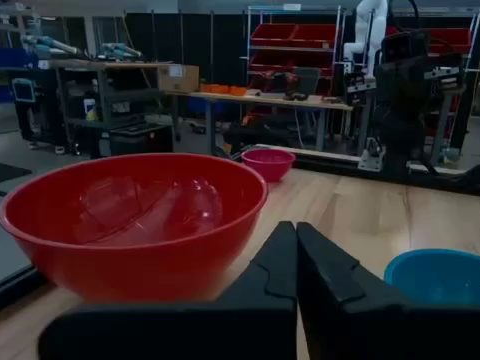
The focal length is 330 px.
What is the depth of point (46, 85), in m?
3.318
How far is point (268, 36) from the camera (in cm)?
406.1
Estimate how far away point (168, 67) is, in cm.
308.1
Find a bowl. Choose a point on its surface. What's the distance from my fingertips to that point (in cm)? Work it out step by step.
Where the fingertips would meet: pixel (303, 239), depth: about 11.0 cm
Bowl: pixel (129, 225), depth: about 41.2 cm
Forward = object depth - fingertip depth = 41.2 - 11.0 = 30.2 cm
Right of the fingertips: about -19.4 cm
Down from the fingertips: about 3.5 cm
Distance = sqrt(forward^2 + right^2 + down^2) = sqrt(30.2^2 + (-19.4)^2 + 3.5^2) = 36.1 cm
